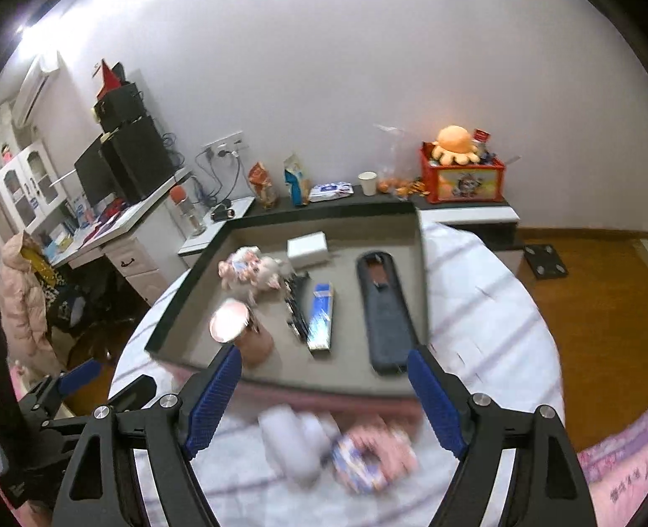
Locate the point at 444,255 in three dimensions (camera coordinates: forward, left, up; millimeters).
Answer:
(292, -147, 11)

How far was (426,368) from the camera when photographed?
90mm

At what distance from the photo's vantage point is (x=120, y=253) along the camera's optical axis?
35.16 inches

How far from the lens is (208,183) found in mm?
1246

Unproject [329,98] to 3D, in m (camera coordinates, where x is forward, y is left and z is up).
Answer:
(0.917, -0.021, 0.685)

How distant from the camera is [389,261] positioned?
0.287 meters

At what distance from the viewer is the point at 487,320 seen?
21.6 centimetres

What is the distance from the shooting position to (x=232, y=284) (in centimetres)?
34.7

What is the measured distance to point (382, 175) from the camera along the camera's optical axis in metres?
1.043

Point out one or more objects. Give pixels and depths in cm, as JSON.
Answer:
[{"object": "pink-blue packet", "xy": [370, 458], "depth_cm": 14.4}, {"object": "low cabinet", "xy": [466, 211], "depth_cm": 86.0}]

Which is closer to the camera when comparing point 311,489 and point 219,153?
point 311,489

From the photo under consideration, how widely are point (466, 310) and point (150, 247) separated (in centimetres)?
113.2

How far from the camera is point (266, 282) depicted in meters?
0.298

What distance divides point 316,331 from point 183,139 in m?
1.322

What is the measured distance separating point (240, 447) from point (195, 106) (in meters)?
1.329

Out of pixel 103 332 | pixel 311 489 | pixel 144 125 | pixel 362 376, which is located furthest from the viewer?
pixel 103 332

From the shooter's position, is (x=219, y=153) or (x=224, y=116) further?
(x=219, y=153)

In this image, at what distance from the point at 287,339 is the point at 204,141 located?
1227 millimetres
